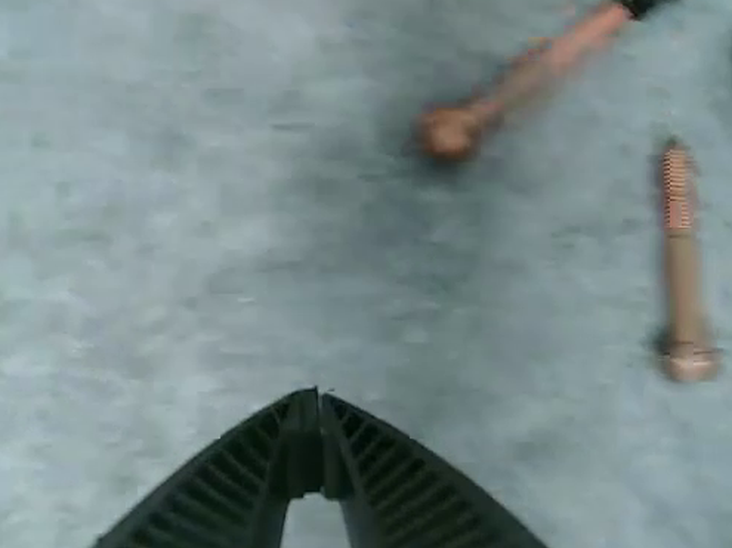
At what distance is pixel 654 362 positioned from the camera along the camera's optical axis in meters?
0.220

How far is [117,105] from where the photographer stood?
208 millimetres

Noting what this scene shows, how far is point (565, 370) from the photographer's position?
21.8 cm

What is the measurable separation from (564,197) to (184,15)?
0.133m

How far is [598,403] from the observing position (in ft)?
0.717

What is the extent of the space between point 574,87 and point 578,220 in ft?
0.140

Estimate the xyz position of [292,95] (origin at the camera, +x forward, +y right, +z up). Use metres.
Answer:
(0.212, -0.023, 0.056)

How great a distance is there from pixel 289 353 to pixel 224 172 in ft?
0.199

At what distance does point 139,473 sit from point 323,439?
0.385 ft

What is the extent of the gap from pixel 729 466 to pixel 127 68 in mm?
233

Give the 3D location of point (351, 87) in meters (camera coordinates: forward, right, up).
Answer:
(0.213, -0.005, 0.059)

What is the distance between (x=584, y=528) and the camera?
0.218 metres

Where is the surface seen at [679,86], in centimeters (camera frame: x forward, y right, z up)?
(22.1, 10.2, 6.1)

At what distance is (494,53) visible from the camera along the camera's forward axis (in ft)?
0.711

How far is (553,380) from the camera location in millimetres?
217

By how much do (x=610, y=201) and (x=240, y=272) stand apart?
0.398ft

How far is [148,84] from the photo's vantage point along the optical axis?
209mm

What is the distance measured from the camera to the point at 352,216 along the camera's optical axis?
213 millimetres
